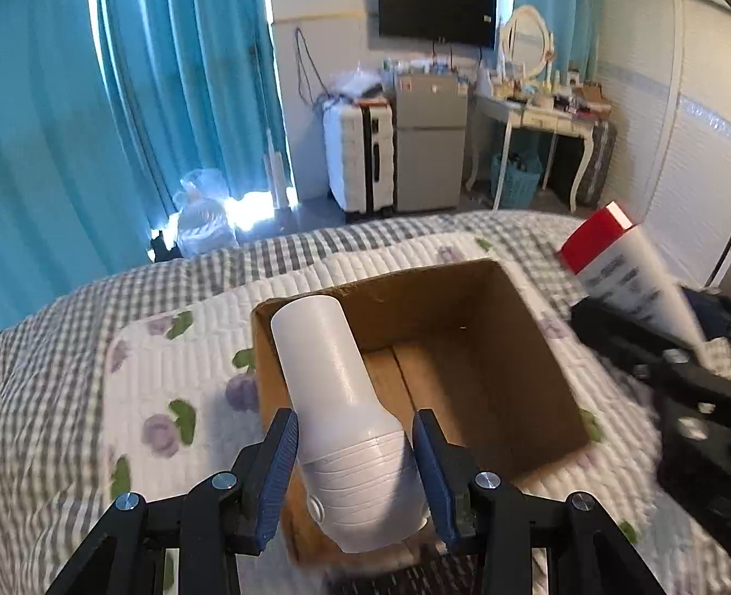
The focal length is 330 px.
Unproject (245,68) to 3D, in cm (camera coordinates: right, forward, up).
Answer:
(-65.6, 148.2, 132.1)

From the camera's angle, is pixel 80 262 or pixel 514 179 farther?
pixel 514 179

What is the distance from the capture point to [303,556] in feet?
0.472

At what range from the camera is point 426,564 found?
0.640 feet

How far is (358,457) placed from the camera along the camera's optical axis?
0.322ft

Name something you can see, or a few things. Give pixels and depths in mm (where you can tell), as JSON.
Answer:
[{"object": "canister", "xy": [622, 271]}, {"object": "open cardboard box", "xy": [529, 352], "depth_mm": 258}, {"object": "white floral quilted mat", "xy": [160, 374], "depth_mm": 306}]

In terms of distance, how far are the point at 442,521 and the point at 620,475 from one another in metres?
0.314

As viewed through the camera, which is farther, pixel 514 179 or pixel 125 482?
pixel 514 179

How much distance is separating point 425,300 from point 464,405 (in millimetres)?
113

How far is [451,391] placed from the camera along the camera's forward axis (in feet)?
1.046

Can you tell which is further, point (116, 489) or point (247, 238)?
point (247, 238)

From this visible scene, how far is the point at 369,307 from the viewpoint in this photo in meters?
0.282

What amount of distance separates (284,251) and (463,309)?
248 mm

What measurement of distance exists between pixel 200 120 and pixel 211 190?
0.481m

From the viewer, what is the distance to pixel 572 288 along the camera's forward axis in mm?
418

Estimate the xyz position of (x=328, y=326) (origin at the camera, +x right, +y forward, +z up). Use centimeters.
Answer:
(-1.5, 13.5, -1.2)

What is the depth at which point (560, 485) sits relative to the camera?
0.247 meters

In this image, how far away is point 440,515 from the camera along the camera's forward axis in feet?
0.233
